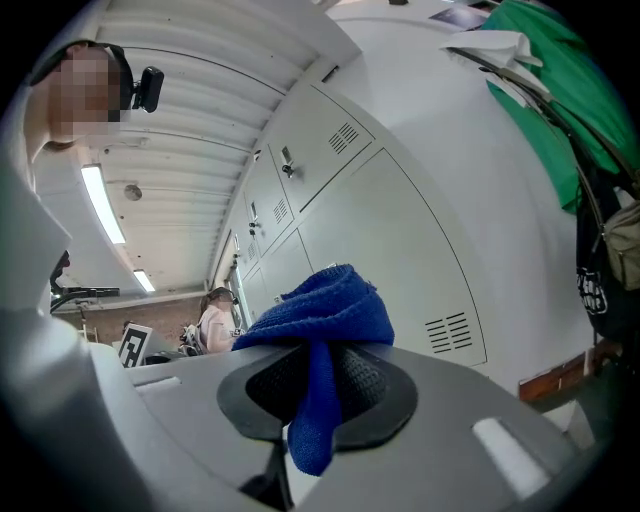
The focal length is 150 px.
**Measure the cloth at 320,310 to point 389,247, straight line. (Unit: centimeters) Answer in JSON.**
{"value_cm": 21.3}

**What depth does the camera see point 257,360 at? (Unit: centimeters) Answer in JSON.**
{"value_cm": 6.2}

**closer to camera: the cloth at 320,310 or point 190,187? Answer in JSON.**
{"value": "cloth at 320,310"}

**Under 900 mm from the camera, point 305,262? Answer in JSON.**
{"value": true}

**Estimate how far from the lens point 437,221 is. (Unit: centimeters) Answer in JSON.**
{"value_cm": 19.7}

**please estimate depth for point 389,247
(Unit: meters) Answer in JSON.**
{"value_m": 0.256}

